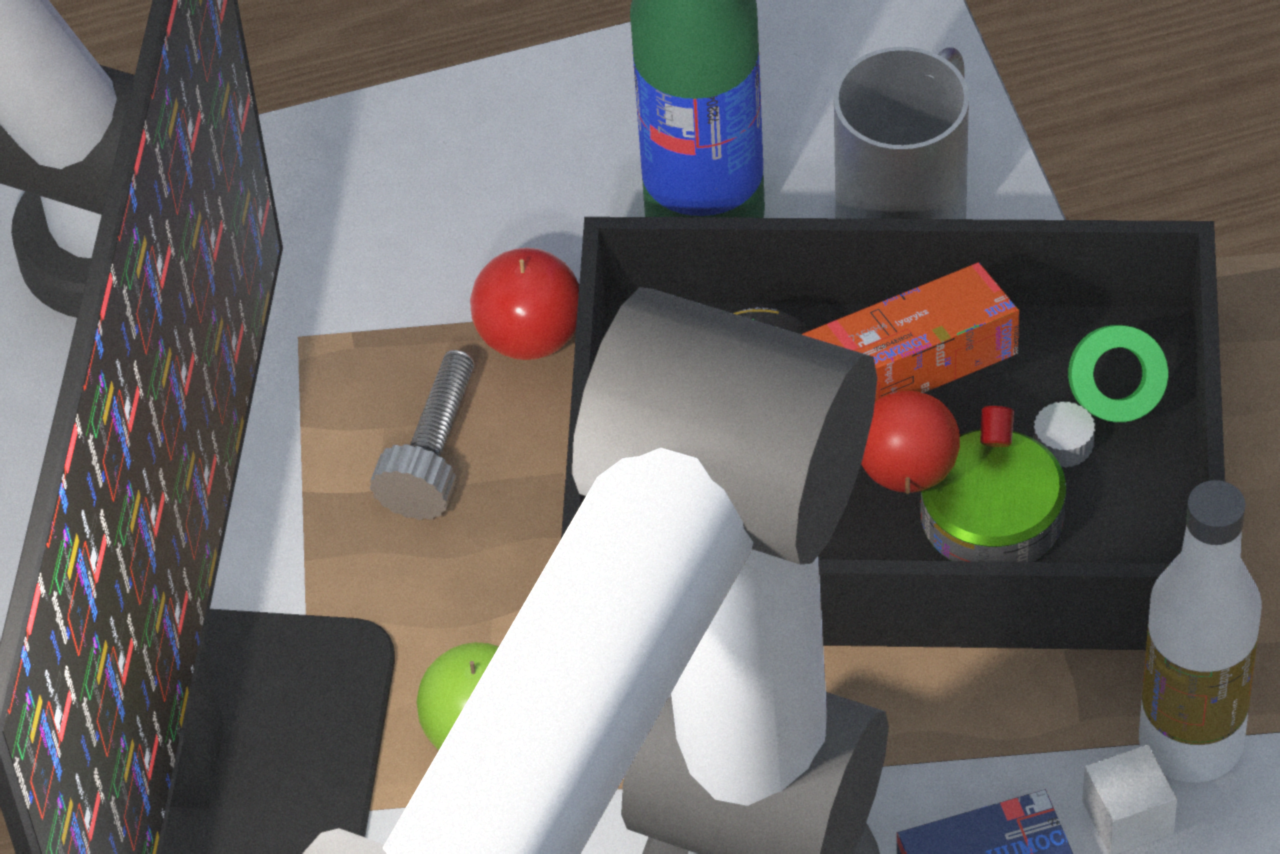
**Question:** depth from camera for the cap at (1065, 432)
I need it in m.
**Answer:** The camera is separated from the cap at (1065, 432) by 2.51 m.

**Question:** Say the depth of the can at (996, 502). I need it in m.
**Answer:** In this image, the depth of the can at (996, 502) is roughly 2.46 m.

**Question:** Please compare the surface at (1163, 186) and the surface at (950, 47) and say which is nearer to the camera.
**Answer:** Of the surface at (950, 47) and the surface at (1163, 186), the one nearer the lens is the surface at (950, 47).

